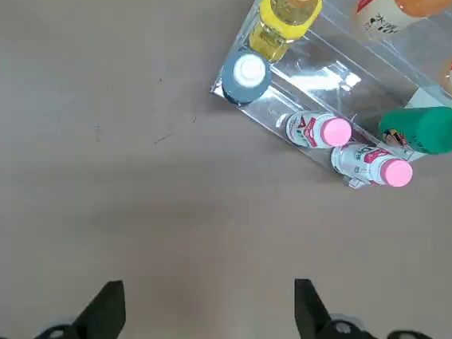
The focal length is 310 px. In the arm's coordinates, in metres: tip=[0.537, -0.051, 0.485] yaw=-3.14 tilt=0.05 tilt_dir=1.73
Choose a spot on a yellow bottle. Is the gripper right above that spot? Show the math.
Yellow bottle: pixel (290, 5)
Where the gripper would land: (223, 163)
Offset right in the image ~ 0.071 m
Offset up in the image ~ 0.195 m
Image right, in the arm's axes = (cos(yaw), sin(yaw)) = (cos(-3.14), sin(-3.14)) = (-1.000, -0.002)
Image up, in the arm's axes = (-sin(yaw), cos(yaw)) = (0.002, -1.000)
Move = offset right * image right + offset up * image up = 0.071 * (-1.000, -0.002) + 0.195 * (0.002, -1.000) = (-0.071, -0.195) m
Target = tip + move = (0.537, -0.051) + (-0.071, -0.195) = (0.466, -0.246) m
Distance to move = sqrt((-0.071)**2 + (-0.195)**2) = 0.208 m
Lined up (within 0.02 m)? 0.208 >= 0.02, so no
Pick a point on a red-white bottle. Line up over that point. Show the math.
Red-white bottle: pixel (372, 165)
Where the gripper would land: (223, 163)
Offset right in the image ~ 0.229 m
Offset up in the image ~ 0.016 m
Image right, in the arm's axes = (cos(yaw), sin(yaw)) = (cos(-3.14), sin(-3.14)) = (-1.000, -0.002)
Image up, in the arm's axes = (-sin(yaw), cos(yaw)) = (0.002, -1.000)
Move = offset right * image right + offset up * image up = 0.229 * (-1.000, -0.002) + 0.016 * (0.002, -1.000) = (-0.229, -0.016) m
Target = tip + move = (0.537, -0.051) + (-0.229, -0.016) = (0.308, -0.067) m
Distance to move = sqrt((-0.229)**2 + (-0.016)**2) = 0.230 m
Lined up already (within 0.02 m)? 0.230 >= 0.02, so no
